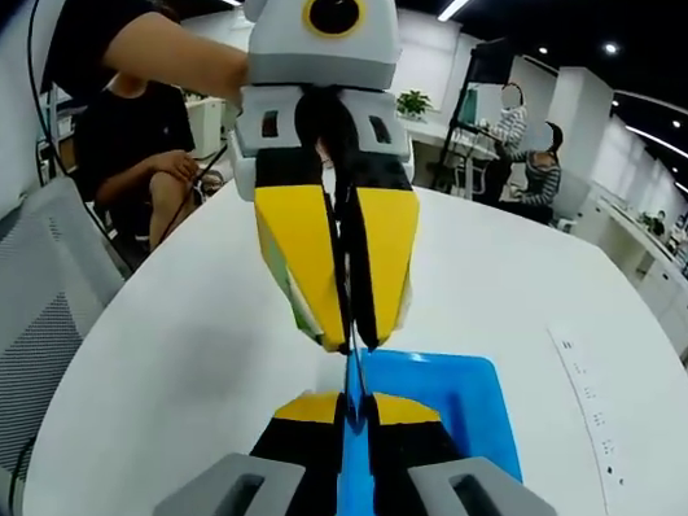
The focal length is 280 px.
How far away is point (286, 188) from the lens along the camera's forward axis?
0.079 metres

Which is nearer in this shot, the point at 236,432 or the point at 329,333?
the point at 329,333

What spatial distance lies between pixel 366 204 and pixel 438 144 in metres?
2.054

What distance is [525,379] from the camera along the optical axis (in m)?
0.234

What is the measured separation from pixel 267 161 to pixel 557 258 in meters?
0.669

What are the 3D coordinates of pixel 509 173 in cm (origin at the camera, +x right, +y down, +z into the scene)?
(142.9, -76.0, 198.6)

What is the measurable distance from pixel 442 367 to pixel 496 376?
47 millimetres

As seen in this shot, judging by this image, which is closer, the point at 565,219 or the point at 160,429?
the point at 160,429

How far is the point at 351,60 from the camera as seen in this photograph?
11.1 cm

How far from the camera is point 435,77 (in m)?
3.352

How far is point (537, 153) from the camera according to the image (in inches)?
55.78

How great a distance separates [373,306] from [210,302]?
25.4 centimetres

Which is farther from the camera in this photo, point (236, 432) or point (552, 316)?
point (552, 316)

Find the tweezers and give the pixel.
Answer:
(354,402)

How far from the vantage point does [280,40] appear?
0.098m

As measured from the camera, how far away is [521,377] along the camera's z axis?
0.771 feet

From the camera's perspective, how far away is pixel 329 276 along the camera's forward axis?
0.222 ft

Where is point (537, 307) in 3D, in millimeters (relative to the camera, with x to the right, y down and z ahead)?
(297, 75, 340)
